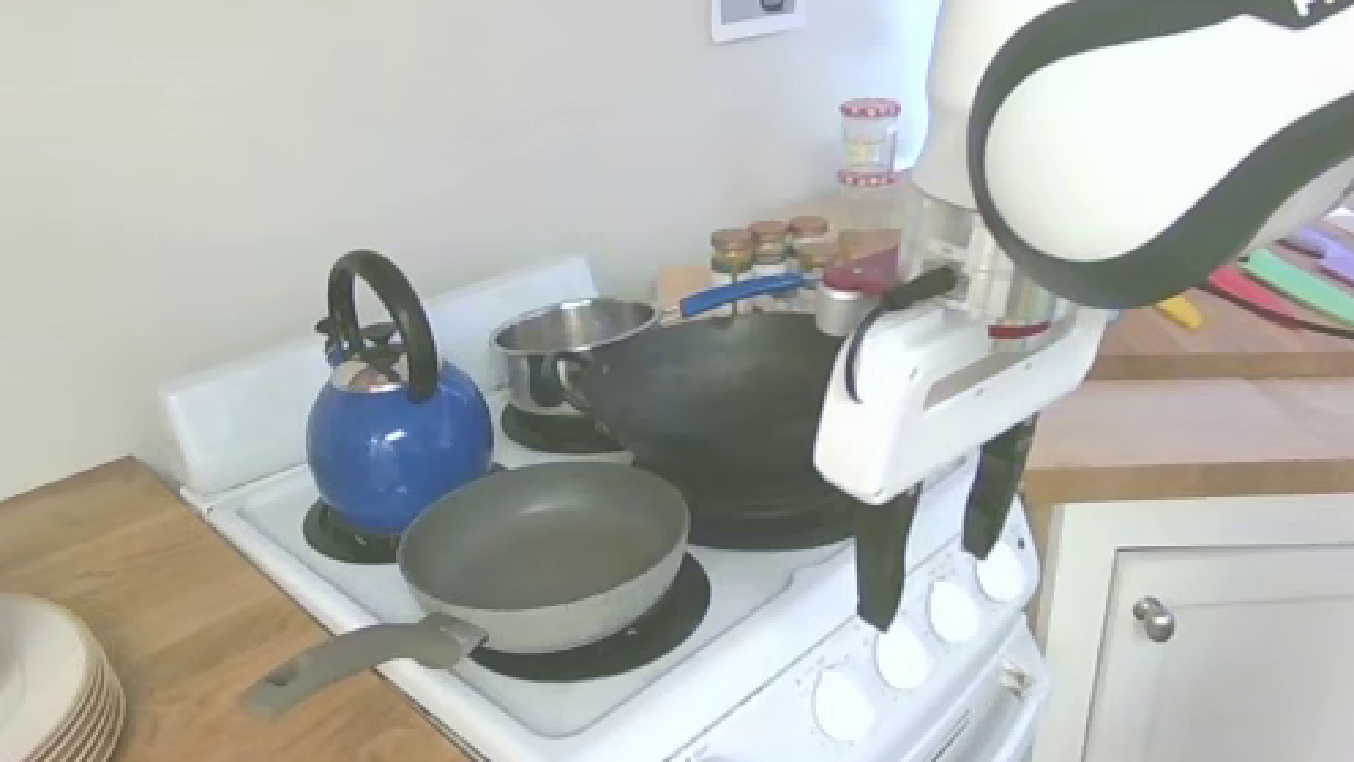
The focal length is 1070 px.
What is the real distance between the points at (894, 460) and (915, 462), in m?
0.020
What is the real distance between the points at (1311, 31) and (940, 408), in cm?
23.0
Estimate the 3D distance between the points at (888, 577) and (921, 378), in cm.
12.9
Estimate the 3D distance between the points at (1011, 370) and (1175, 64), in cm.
22.9
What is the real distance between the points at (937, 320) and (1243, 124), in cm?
17.5
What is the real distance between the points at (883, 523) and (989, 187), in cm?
21.5
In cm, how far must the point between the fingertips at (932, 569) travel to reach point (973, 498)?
4.9
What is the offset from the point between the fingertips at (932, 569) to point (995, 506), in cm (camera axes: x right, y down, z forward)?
3.7, -3.4, 0.6
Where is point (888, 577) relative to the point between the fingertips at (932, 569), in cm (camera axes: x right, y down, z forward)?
-3.5, -0.4, -4.1
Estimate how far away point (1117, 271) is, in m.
0.344
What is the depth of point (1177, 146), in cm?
31.6
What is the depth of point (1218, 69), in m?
0.308
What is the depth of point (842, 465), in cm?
48.2
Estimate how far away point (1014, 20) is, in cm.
42.8
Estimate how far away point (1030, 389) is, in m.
0.542
